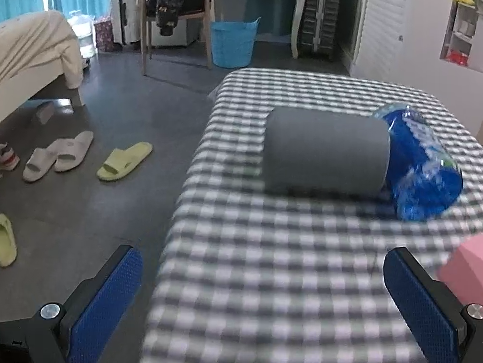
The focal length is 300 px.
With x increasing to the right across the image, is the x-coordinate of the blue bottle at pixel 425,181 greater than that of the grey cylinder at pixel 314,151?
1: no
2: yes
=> 2
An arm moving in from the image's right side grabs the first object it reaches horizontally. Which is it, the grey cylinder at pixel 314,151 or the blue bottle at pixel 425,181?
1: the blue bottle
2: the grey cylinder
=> 1
